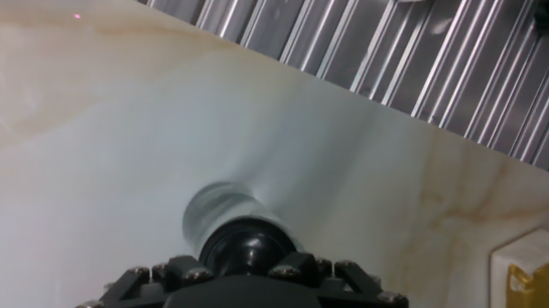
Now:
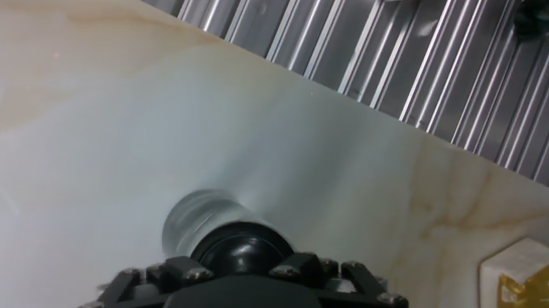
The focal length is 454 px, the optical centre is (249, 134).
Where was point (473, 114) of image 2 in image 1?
[489, 107]
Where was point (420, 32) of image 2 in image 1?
[434, 31]
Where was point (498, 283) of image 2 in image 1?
[507, 273]
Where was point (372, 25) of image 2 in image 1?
[385, 24]
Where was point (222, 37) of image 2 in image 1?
[237, 42]
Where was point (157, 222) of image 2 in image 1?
[178, 211]
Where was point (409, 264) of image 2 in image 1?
[418, 251]
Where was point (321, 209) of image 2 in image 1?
[332, 200]
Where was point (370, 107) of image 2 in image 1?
[381, 104]
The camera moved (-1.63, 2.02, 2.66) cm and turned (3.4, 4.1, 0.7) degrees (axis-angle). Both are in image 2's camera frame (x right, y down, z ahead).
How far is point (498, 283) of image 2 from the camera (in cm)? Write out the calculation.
In image 1: (507, 273)
Lens distortion: small
With the camera's turn undone = (507, 273) rotated by (-3.4, -4.1, -0.7) degrees = (472, 294)
Disparity in x = 472 - 498 = -26 px
Pixels from centre = 472 - 249 = 223 px
Depth = (focal length · move right - pixels from centre · move ahead) / disparity = (454 · (-1.63) - 223 · 2.66) / (-26) = (-740.02 - 593.18) / (-26) = -1333.2 / (-26) = 51.3 cm
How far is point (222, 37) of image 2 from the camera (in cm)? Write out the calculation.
In image 1: (237, 42)
Lens distortion: small
With the camera's turn undone = (237, 42) rotated by (-3.4, -4.1, -0.7) degrees = (204, 70)
Disparity in y = 70 - 37 = 33 px
Pixels from centre = 70 - 134 = -64 px
Depth = (focal length · move down - pixels from centre · move ahead) / disparity = (454 · 2.02 - (-64) · 2.66) / 33 = (917.08 - (-170.24)) / 33 = 1087.32 / 33 = 32.9 cm
